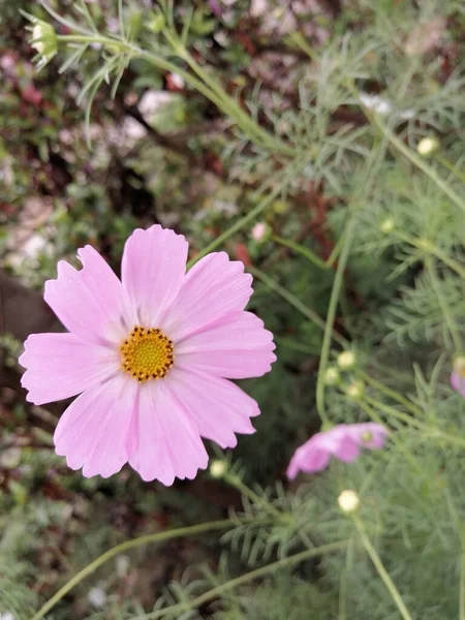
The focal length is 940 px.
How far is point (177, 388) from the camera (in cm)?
26.5
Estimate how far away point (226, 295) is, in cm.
23.9
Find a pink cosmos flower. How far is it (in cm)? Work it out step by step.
Location: (148, 358)
Opposite edges: (86, 475), (210, 254)
Apparent span = sqrt((210 - 86)**2 + (475 - 254)**2) = 253 px
Real span ~ 6.7 cm
Depth = focal length * real span / apparent span = 940 * 6.7 / 253 = 24.9 cm
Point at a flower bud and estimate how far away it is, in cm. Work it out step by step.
Location: (44, 41)
Opposite edges: (40, 22), (48, 61)
Apparent span = sqrt((48 - 40)**2 + (61 - 22)**2) = 40 px
Real span ~ 1.1 cm
Depth = focal length * real span / apparent span = 940 * 1.1 / 40 = 25.9 cm
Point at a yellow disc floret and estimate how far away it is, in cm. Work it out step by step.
Location: (147, 353)
Opposite edges: (121, 359), (173, 349)
Apparent span = sqrt((173 - 121)**2 + (359 - 349)**2) = 53 px
Real span ~ 1.5 cm
Depth = focal length * real span / apparent span = 940 * 1.5 / 53 = 26.6 cm
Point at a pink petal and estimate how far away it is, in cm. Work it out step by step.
Location: (98, 427)
Opposite edges: (79, 468), (123, 374)
Apparent span = sqrt((123 - 79)**2 + (468 - 374)**2) = 104 px
Real span ~ 2.7 cm
Depth = focal length * real span / apparent span = 940 * 2.7 / 104 = 24.4 cm
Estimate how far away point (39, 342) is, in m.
0.237
